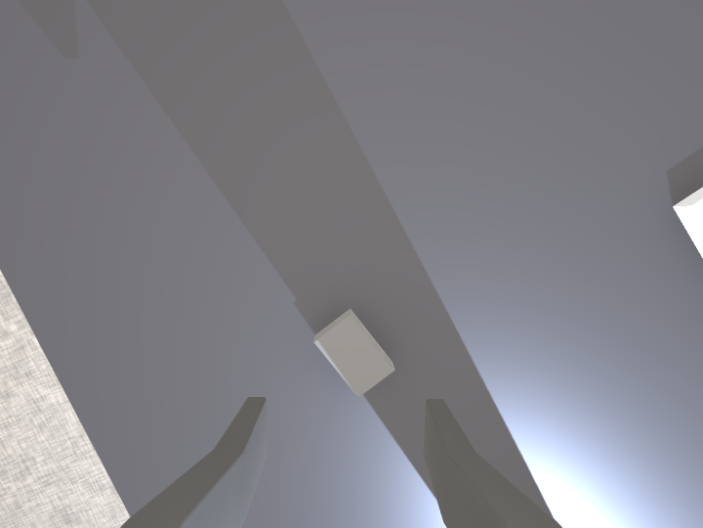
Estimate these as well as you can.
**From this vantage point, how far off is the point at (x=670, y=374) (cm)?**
24.5 centimeters

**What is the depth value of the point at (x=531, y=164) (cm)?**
23.1 centimeters

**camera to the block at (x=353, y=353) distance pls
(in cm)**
22.7 centimeters

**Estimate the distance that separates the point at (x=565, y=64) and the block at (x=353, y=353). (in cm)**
19.6 centimeters

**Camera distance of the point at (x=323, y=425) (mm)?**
246 millimeters

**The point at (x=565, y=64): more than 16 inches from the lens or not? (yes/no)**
No

